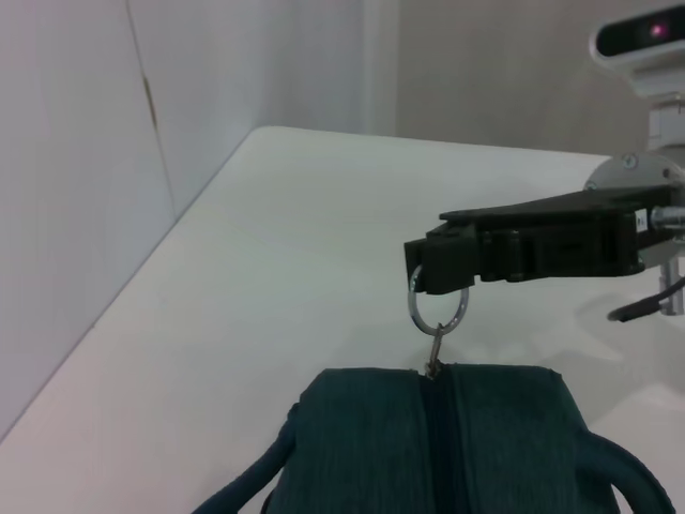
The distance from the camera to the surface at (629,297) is 55.3 cm.
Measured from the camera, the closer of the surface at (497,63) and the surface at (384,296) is the surface at (384,296).
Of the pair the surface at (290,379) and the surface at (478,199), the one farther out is the surface at (478,199).
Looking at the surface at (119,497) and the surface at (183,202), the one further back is the surface at (183,202).
